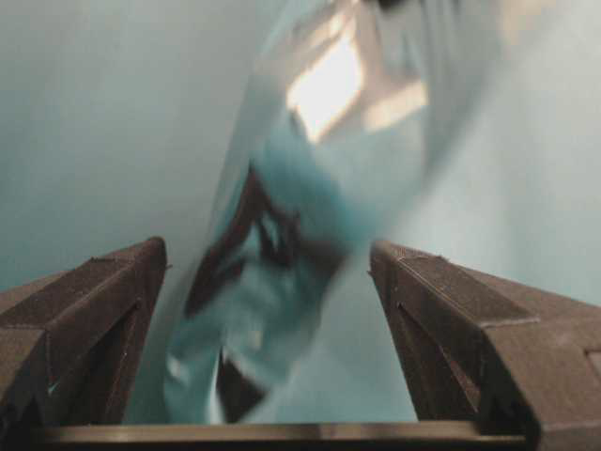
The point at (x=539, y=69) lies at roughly 0.280 m from the camera.
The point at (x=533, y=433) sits 0.071 m from the camera.
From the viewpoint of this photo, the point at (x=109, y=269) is 0.119 m away.
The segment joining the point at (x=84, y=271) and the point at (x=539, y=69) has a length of 0.241 m.
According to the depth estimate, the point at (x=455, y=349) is 0.097 m from the camera.
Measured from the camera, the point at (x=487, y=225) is 0.221 m away.
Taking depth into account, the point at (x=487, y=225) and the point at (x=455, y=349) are 0.134 m apart.
